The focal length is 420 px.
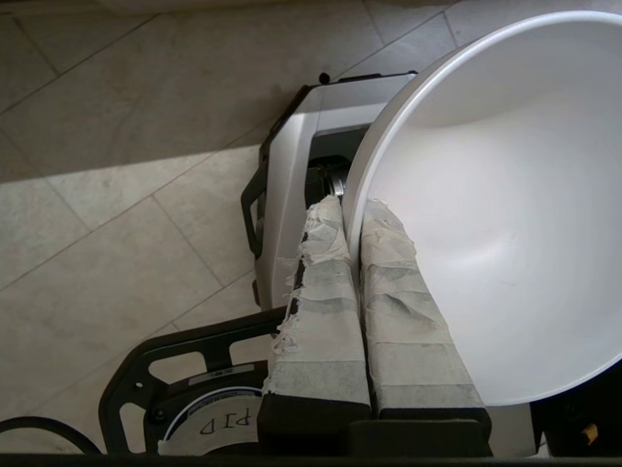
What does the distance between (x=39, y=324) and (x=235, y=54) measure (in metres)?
0.88

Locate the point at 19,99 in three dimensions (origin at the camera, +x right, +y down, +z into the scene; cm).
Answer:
(-66.1, -30.4, 95.2)

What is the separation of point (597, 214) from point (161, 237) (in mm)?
1072

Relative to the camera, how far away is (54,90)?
0.96m

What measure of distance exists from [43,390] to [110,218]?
1.832 ft

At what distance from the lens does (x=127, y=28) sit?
37.48 inches

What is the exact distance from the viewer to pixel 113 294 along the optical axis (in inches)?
44.72

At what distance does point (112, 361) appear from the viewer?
3.905 ft

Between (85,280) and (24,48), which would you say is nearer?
(24,48)

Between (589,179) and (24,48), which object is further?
(24,48)

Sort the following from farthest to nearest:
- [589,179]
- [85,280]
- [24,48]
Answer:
[85,280] → [24,48] → [589,179]

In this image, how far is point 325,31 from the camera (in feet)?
3.40

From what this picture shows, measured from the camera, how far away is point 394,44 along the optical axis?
107.8cm

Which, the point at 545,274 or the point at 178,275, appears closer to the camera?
the point at 545,274

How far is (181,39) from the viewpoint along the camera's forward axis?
981 millimetres

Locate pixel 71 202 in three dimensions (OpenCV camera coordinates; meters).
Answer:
(-0.596, -0.078, 1.043)

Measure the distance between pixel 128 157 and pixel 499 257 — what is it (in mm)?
1024

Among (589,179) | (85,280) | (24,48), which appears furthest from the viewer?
(85,280)

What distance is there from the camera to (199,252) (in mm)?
1147

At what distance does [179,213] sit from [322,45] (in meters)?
0.56

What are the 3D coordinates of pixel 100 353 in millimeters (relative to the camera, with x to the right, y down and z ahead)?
(-598, 341, 1182)

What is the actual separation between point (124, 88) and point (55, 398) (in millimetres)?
895

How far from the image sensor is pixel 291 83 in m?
1.05
